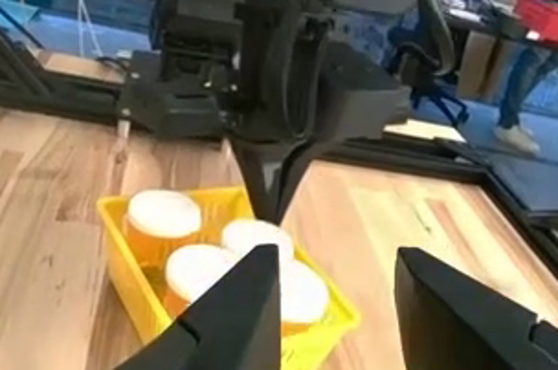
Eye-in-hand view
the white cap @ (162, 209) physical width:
45 millimeters
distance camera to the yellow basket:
435 millimeters
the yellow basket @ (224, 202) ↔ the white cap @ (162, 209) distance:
73 millimeters
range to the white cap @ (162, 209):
369 millimeters
